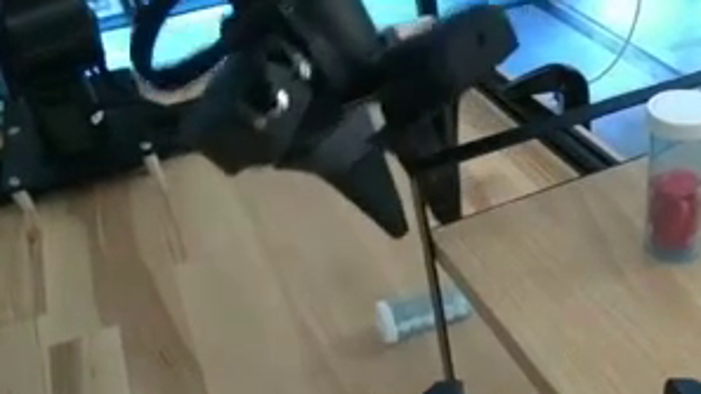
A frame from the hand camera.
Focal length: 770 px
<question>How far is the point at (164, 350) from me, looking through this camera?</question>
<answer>Its depth is about 522 millimetres.</answer>
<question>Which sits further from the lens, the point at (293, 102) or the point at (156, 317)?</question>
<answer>The point at (156, 317), I'd say.</answer>
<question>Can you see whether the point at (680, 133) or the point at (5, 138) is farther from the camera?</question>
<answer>Looks like the point at (5, 138).</answer>
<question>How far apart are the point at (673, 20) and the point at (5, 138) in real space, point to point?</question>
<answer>Looks like 2779 millimetres.</answer>
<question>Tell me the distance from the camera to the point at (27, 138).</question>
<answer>It's about 769 millimetres away.</answer>
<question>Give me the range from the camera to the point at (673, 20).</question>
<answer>About 2960 millimetres.</answer>
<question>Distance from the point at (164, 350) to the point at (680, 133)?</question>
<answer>Straight line: 377 millimetres.</answer>
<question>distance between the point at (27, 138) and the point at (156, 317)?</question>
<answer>~296 millimetres</answer>
